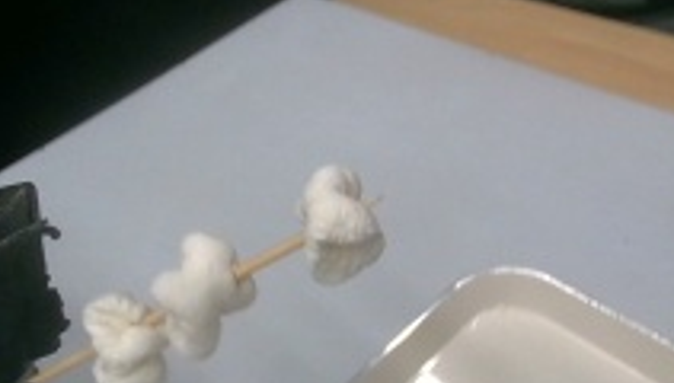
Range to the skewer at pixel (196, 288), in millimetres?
147 millimetres

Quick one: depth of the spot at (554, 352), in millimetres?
287 millimetres

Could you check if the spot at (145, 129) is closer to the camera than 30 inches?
yes

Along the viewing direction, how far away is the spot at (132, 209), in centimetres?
41.3 centimetres

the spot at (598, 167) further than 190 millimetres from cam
yes

